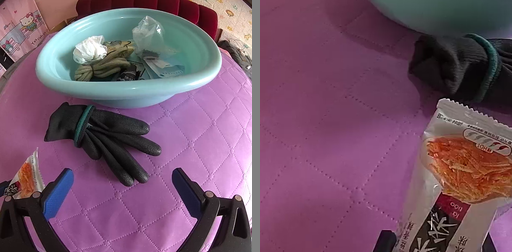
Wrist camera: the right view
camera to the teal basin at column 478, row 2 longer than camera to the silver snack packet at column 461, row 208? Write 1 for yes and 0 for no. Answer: 1
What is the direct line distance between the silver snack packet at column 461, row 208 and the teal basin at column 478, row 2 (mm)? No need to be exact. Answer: 106 millimeters.
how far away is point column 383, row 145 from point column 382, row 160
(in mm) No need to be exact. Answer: 10 millimeters.
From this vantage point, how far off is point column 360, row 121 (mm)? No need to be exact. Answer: 169 millimeters.
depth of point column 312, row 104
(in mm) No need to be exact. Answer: 179 millimeters.
